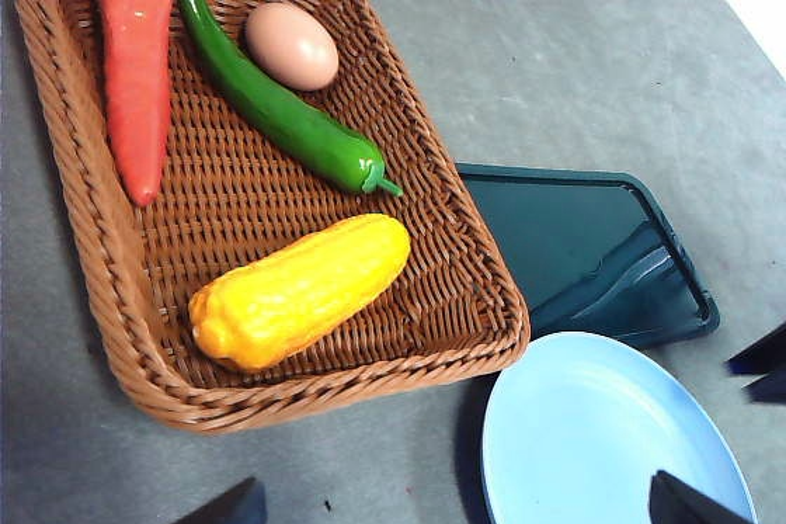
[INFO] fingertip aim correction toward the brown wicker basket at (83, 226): Left by 5.6 inches, up by 1.0 inches.
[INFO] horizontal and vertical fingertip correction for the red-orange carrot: Left by 6.2 inches, up by 3.1 inches.
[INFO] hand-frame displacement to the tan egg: Left by 4.0 inches, up by 4.0 inches, forward by 12.3 inches.
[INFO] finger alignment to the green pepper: Left by 4.0 inches, up by 2.5 inches.
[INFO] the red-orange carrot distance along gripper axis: 9.0 inches.
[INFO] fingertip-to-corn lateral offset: Left by 2.8 inches.
